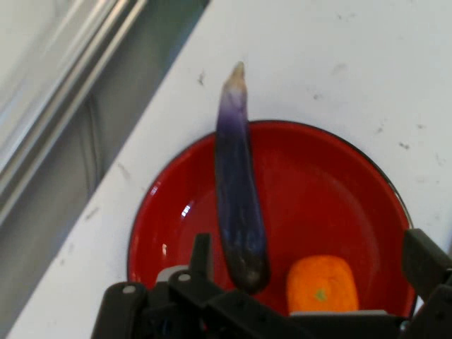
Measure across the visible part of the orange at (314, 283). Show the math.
Physical span ≈ 5.3 cm
Edges: (286, 284), (355, 283)
Span in the image = √((355 − 286)² + (284 − 283)²) = 69 px
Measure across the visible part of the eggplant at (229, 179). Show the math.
Physical span ≈ 3.4 cm
Edges: (215, 182), (254, 176)
Span in the image = √((254 − 215)² + (182 − 176)²) = 39 px
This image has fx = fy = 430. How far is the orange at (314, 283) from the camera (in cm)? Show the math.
Depth = focal length × physical span ÷ span in the image = 430 × 5.3 ÷ 69 = 33.0 cm
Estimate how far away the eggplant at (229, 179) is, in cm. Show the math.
Depth = focal length × physical span ÷ span in the image = 430 × 3.4 ÷ 39 = 37.5 cm
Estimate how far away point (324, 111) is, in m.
0.423
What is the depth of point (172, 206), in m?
0.408
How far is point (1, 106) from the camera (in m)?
0.522
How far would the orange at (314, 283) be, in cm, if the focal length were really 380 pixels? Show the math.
Depth = focal length × physical span ÷ span in the image = 380 × 5.3 ÷ 69 = 29.2 cm
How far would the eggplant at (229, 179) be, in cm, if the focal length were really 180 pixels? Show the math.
Depth = focal length × physical span ÷ span in the image = 180 × 3.4 ÷ 39 = 15.7 cm
